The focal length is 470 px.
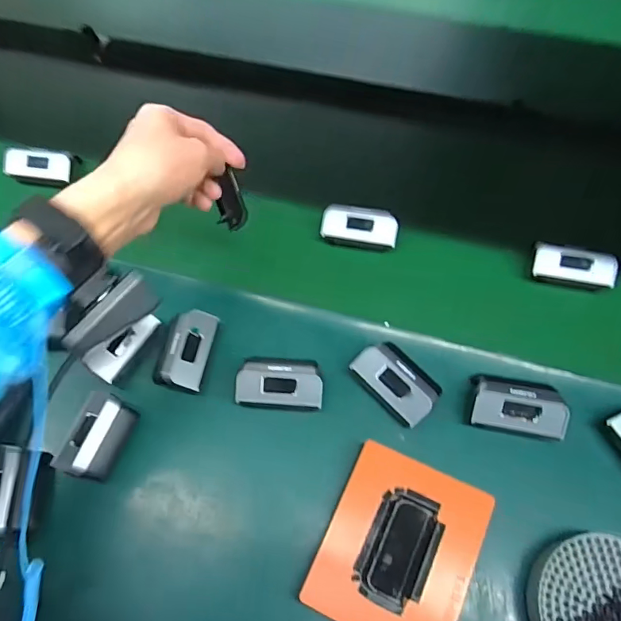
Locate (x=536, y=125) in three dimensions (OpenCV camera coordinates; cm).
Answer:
(26.8, -21.6, 62.7)

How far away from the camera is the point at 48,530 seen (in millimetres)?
353

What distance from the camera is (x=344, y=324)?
1.545 feet

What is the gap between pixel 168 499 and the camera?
1.217ft

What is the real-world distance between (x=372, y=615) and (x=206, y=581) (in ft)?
0.428

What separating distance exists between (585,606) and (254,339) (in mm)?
346

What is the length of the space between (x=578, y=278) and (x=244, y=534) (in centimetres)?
40.1

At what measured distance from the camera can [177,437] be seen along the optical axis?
0.403 meters

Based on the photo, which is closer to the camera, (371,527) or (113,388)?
(371,527)

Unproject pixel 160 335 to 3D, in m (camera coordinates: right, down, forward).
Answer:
(-0.150, 0.027, 0.449)

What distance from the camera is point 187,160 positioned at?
0.342 meters

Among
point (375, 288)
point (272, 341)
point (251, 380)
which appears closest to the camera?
point (251, 380)

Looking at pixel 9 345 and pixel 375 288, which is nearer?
pixel 9 345

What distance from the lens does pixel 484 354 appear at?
444mm

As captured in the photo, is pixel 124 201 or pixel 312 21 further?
pixel 312 21

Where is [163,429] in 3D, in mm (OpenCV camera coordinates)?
(-135, 110, 405)

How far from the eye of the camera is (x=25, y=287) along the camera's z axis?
0.261 meters

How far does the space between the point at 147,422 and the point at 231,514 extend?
0.371ft

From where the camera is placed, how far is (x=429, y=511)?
370 millimetres

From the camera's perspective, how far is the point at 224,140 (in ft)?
1.350

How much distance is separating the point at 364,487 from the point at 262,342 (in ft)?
0.566

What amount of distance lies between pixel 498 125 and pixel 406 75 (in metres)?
0.194

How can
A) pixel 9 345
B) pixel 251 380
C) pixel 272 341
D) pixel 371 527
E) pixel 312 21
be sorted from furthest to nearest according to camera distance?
pixel 312 21 > pixel 272 341 > pixel 251 380 > pixel 371 527 > pixel 9 345
